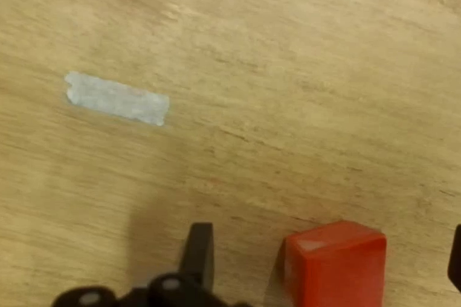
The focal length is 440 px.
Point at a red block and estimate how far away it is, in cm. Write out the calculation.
Pixel: (335, 252)
Edges: (284, 271), (383, 279)
Span in the image = √((383 - 284)² + (279 - 271)²) = 99 px
True span ≈ 4.1 cm
Distance from the camera = focal length × true span / span in the image = 440 × 4.1 / 99 = 18.2 cm
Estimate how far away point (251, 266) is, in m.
0.205
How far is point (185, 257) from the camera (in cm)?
12.7
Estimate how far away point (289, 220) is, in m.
0.204
